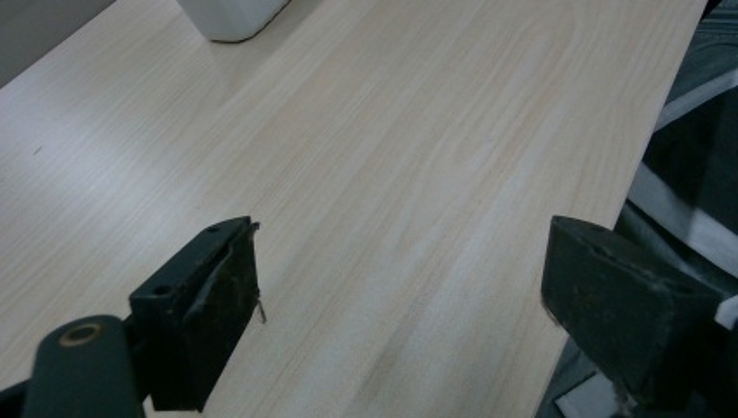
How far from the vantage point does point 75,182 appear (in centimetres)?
26.3

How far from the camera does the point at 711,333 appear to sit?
0.06 meters

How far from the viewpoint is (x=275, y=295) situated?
0.16 m

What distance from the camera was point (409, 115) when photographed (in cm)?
20.2

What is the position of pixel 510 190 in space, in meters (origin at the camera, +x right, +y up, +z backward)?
(0.060, 0.008, -0.159)

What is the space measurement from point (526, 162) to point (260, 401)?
0.474ft

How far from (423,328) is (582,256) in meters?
0.07

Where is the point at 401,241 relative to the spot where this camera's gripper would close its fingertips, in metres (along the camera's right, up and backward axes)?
(0.004, -0.006, -0.047)

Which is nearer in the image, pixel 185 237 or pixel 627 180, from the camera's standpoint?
pixel 627 180

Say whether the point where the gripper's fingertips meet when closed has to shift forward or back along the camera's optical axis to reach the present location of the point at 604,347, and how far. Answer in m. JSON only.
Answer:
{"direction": "back", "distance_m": 0.038}

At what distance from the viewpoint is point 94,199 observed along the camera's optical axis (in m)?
0.24

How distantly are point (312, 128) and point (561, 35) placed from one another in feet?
0.48

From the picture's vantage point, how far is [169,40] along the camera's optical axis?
355mm

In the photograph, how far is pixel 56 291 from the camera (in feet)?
0.68

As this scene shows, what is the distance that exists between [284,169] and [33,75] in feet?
1.35

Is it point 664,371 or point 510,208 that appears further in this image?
point 510,208

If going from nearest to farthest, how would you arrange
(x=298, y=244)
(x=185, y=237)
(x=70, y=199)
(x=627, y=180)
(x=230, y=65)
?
(x=627, y=180), (x=298, y=244), (x=185, y=237), (x=70, y=199), (x=230, y=65)

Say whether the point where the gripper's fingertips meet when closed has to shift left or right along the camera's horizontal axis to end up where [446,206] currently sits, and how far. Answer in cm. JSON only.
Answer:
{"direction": "right", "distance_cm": 2.4}

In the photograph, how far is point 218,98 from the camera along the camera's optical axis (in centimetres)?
26.9

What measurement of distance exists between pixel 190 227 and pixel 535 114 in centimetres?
18.5

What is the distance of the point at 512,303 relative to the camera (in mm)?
133

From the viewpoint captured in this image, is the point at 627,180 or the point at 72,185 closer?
the point at 627,180

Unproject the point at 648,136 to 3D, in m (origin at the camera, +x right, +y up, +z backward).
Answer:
(0.115, 0.030, -0.154)

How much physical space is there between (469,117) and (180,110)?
0.21m

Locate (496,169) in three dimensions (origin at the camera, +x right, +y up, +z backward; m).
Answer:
(0.056, 0.017, -0.167)

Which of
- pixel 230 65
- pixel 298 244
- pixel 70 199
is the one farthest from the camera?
pixel 230 65

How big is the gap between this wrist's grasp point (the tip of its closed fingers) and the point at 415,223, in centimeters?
5.1
